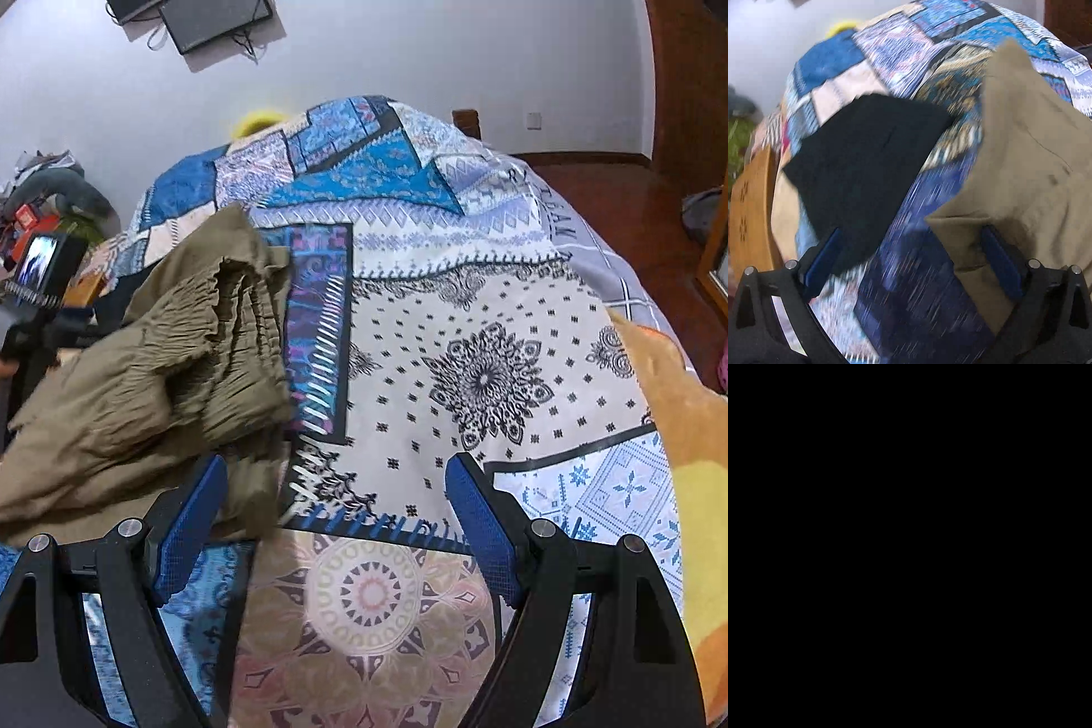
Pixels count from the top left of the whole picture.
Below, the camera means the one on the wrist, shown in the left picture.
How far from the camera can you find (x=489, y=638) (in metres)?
0.115

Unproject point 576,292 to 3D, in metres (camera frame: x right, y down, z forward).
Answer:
(0.182, -0.061, 0.249)

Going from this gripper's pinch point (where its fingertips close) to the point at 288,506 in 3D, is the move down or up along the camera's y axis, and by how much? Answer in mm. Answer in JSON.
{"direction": "down", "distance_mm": 23}

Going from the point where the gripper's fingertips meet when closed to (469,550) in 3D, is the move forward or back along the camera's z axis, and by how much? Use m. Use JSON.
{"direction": "forward", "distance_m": 0.024}

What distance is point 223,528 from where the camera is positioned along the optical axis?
0.122 meters

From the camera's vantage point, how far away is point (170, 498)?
78 millimetres

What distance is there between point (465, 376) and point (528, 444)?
0.238 feet

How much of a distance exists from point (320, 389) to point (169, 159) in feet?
5.271

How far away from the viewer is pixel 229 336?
150 millimetres

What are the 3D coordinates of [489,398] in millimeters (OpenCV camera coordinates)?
(87, 23, 228)

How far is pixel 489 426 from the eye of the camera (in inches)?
8.47

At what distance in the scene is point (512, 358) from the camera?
0.797 ft

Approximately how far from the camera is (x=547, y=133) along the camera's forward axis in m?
1.286

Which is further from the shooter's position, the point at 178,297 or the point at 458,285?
the point at 458,285

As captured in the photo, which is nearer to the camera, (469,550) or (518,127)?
(469,550)

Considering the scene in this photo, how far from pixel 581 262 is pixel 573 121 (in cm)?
171.4

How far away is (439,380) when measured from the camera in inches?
9.58

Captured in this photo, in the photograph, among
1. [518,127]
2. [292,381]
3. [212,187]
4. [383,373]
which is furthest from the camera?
[518,127]

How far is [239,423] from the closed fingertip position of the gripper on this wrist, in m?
0.043

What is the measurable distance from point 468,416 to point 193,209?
0.663 m

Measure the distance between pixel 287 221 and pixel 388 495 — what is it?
1.035ft

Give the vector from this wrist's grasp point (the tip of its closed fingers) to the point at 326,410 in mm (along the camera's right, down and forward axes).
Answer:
(-11, -14, 63)

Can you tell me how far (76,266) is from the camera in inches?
8.41

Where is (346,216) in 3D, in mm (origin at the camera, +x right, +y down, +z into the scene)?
(-17, -165, 361)

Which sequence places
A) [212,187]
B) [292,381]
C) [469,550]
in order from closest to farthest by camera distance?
1. [469,550]
2. [292,381]
3. [212,187]

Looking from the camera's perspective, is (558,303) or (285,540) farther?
(558,303)
